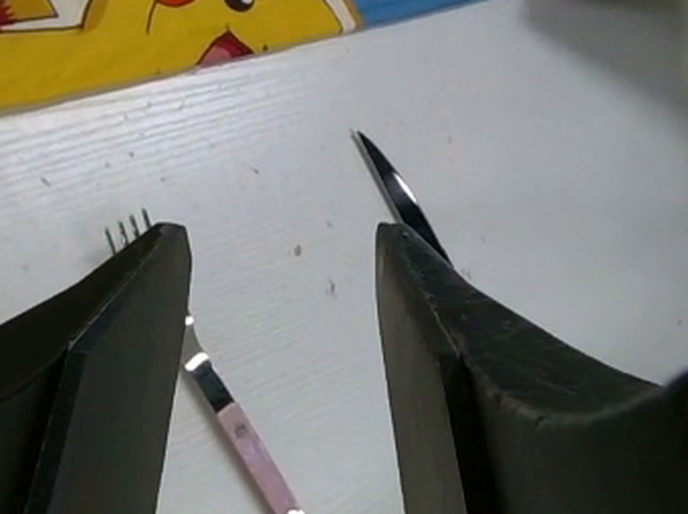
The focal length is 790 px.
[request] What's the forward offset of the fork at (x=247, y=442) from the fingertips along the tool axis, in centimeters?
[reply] 4.2
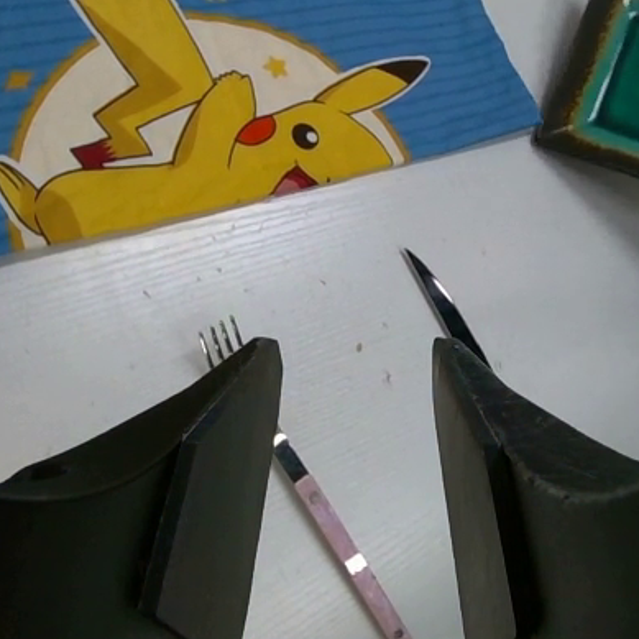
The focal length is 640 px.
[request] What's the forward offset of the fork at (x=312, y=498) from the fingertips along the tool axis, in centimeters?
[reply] 4.8
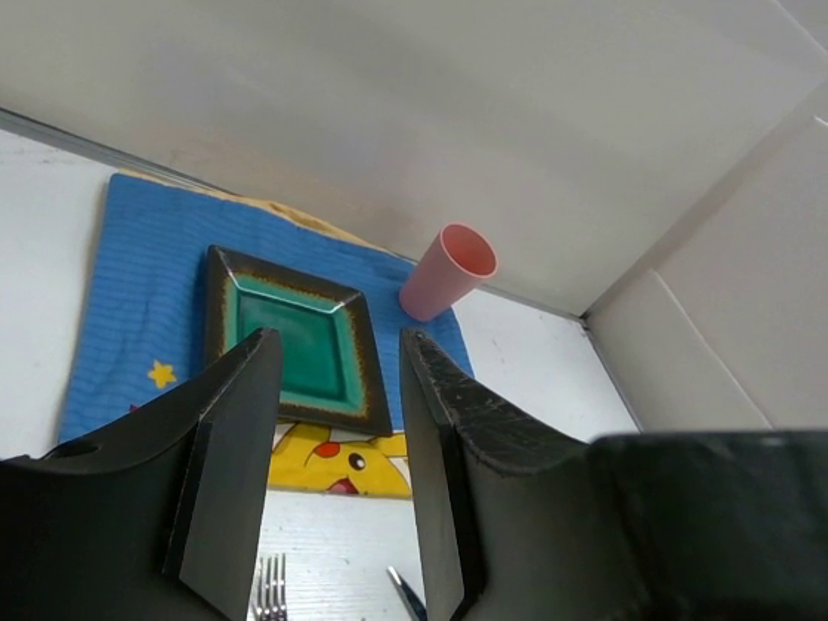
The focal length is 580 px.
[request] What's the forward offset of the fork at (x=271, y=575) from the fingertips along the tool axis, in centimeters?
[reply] 1.9
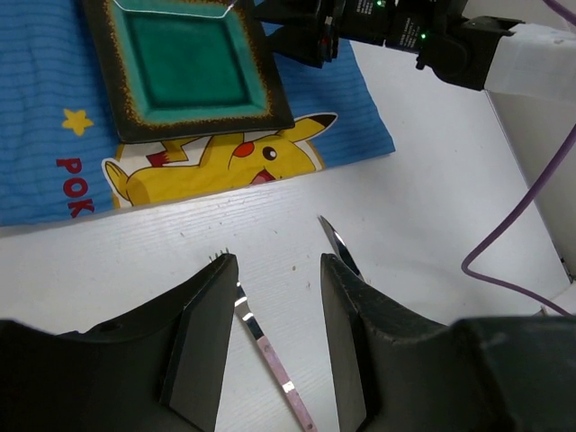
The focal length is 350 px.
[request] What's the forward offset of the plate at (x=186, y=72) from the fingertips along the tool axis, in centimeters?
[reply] 30.4
